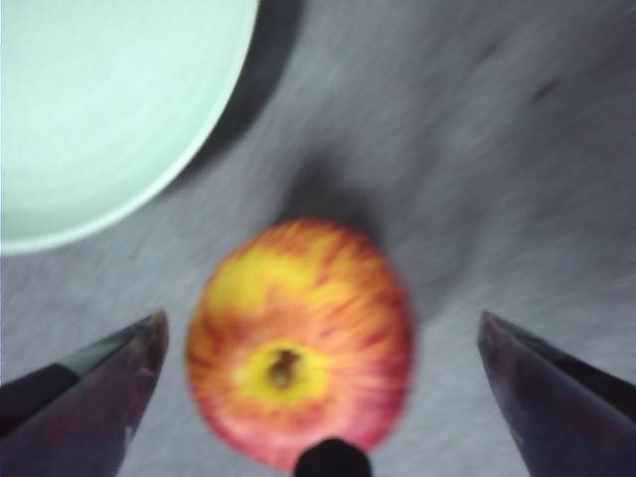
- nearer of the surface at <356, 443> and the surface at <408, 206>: the surface at <356, 443>
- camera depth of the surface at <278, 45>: 17 cm
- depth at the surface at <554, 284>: 18 cm
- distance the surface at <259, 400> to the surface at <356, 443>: 3 cm
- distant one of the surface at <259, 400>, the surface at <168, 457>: the surface at <168, 457>
